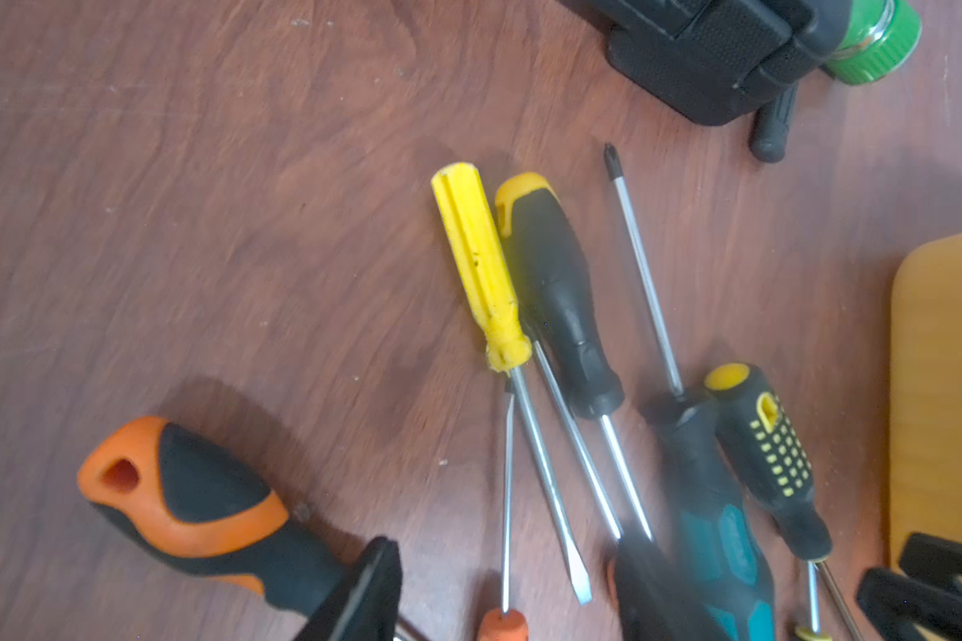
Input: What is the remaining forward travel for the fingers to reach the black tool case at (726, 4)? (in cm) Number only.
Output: 11.0
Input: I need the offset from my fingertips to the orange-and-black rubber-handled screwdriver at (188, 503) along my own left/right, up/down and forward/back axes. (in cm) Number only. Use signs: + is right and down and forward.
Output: -7.9, -0.3, +0.8
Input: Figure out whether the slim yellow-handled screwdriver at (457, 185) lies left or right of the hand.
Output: left
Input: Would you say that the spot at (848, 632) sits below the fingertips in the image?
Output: yes
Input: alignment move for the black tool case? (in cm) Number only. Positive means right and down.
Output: +7.3, -11.1
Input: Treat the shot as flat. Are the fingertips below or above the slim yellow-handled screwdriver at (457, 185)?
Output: below
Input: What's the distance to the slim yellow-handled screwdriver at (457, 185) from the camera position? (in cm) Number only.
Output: 14.0
